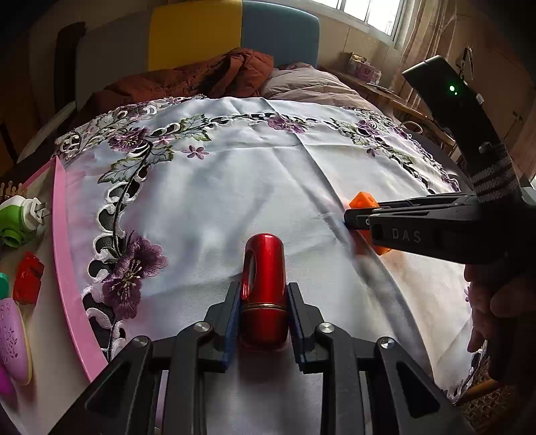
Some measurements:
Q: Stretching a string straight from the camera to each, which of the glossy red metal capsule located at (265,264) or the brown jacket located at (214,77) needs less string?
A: The glossy red metal capsule
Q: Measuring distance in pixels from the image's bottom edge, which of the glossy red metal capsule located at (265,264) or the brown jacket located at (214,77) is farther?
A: The brown jacket
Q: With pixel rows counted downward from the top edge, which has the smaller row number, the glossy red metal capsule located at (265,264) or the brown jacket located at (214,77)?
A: The brown jacket
